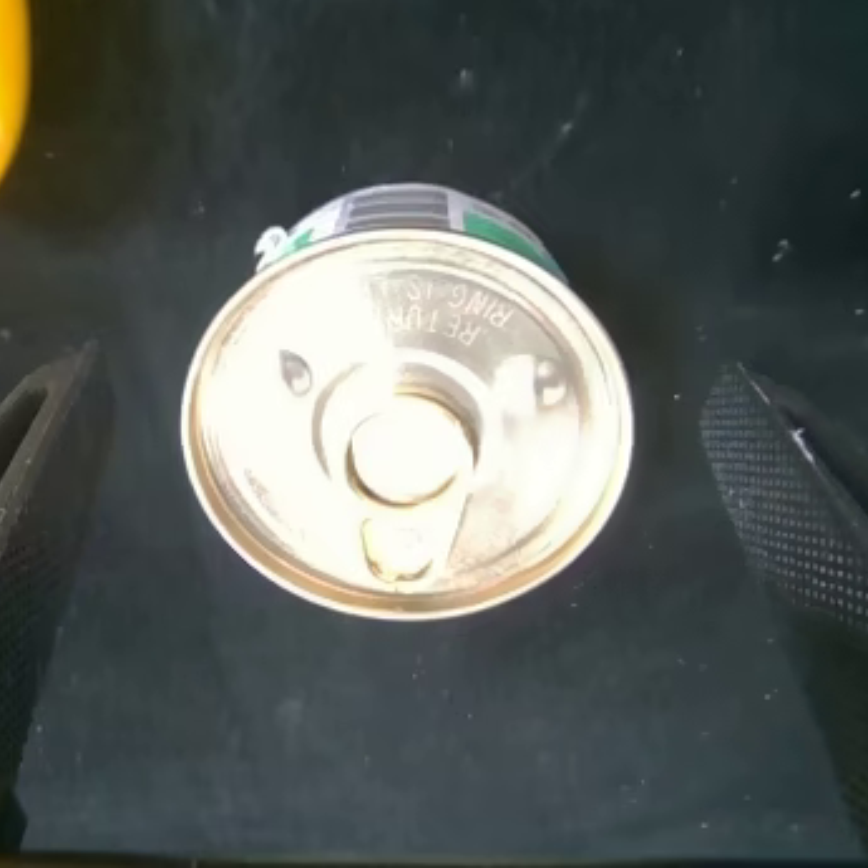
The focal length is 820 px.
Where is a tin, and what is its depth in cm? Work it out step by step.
Location: (406, 423)
Endpoints: (229, 303), (605, 523)
Apparent size = √((605 - 229)² + (523 - 303)²) = 436 px
Real size ≈ 6.3 cm
Distance = focal length · real size / apparent size = 820 · 6.3 / 436 = 11.8 cm
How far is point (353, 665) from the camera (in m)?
0.189
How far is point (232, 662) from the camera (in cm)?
19.2
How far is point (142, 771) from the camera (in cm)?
21.5
